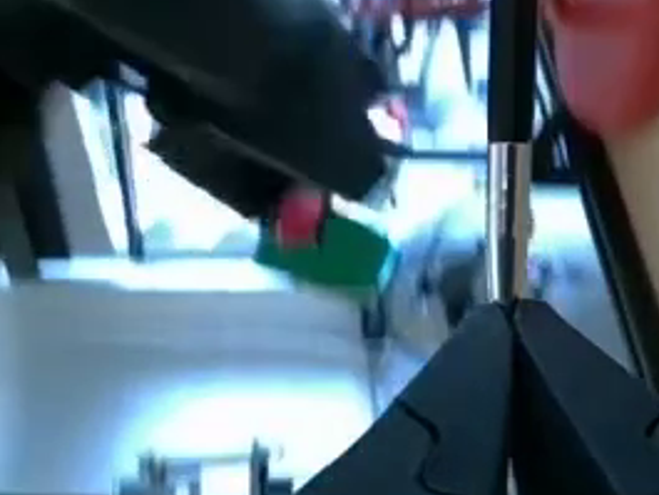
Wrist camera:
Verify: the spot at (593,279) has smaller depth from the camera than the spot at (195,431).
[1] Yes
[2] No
[1] Yes
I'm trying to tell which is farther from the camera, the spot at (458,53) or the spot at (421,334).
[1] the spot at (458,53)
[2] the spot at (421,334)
[1] the spot at (458,53)
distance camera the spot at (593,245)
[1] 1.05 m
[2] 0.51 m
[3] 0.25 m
[2] 0.51 m
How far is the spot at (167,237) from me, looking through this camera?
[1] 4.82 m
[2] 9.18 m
[1] 4.82 m
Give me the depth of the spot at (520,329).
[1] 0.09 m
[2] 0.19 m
[1] 0.09 m
